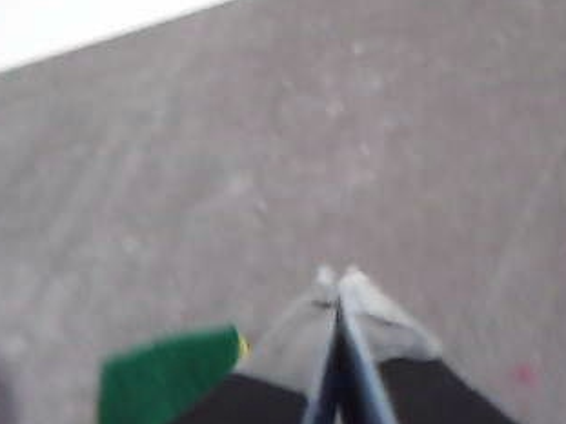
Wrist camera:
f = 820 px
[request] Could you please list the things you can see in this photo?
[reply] Gripper fingers, a green object, a greyish surface
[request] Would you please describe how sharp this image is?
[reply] The image is quite blurry, with little fine detail visible.
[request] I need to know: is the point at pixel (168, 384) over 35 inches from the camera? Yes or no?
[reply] No
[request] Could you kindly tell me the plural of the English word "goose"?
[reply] Geese
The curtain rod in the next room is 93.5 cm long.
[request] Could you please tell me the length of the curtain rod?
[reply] 93.5 cm
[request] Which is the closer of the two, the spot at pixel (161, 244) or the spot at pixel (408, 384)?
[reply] The spot at pixel (408, 384), it seems.
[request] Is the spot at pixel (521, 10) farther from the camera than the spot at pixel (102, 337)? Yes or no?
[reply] Yes
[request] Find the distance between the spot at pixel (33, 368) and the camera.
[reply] Depth: 18.3 inches.
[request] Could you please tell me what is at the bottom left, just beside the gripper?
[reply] It is a green object with a bit of yellow at its right edge, though I can't tell exactly what it is.
